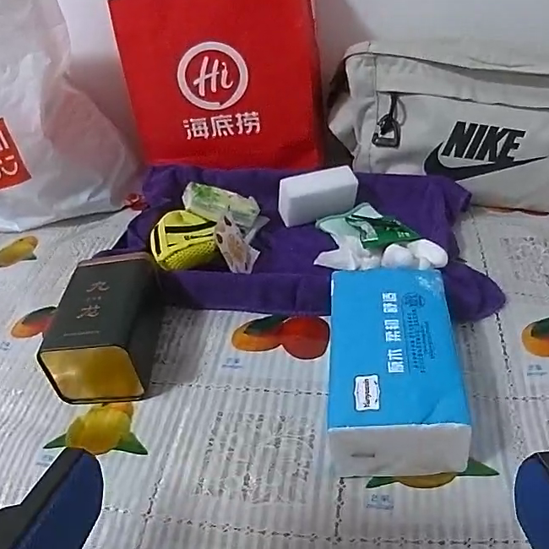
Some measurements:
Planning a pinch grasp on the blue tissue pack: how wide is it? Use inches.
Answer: 3 inches
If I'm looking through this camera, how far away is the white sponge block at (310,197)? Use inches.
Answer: 21 inches
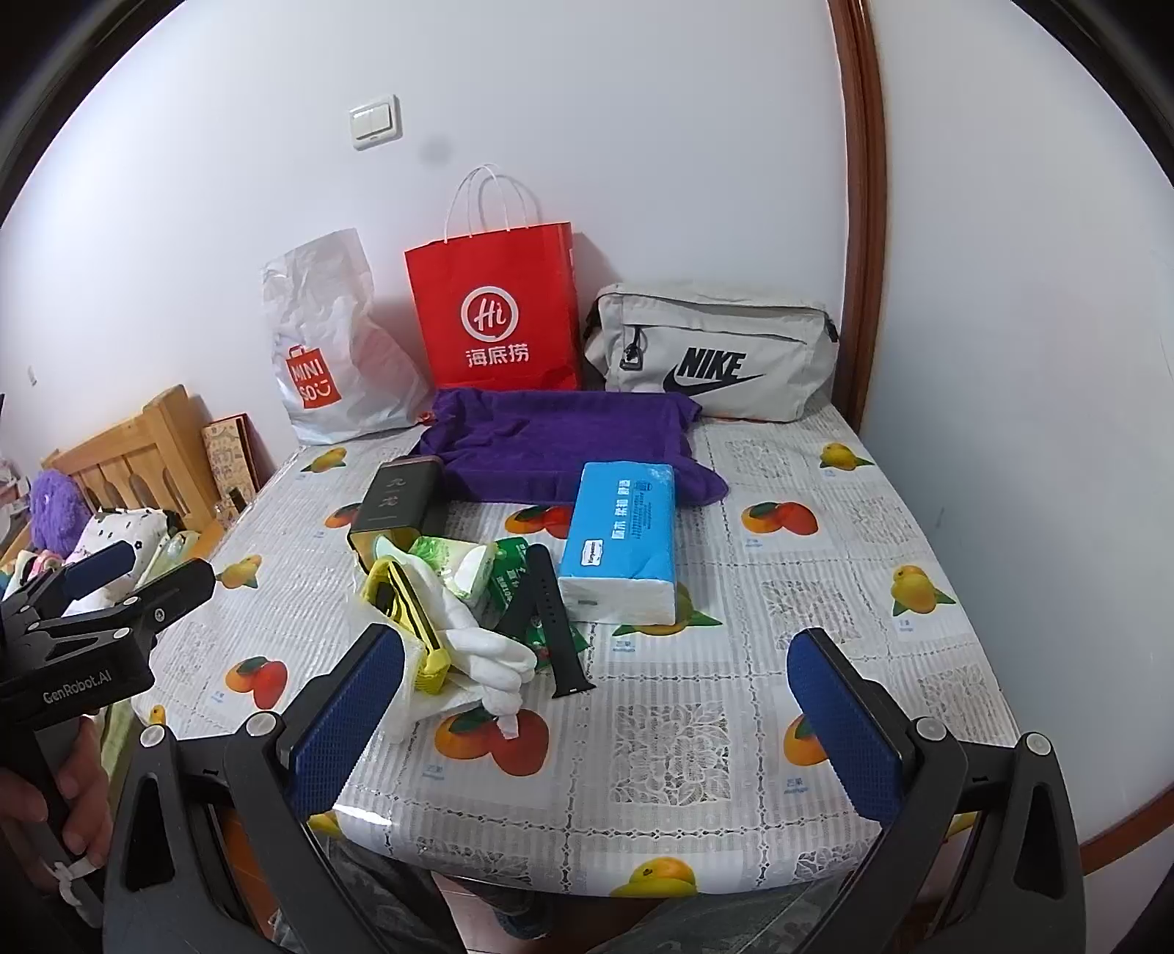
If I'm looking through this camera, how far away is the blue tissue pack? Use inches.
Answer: 13 inches
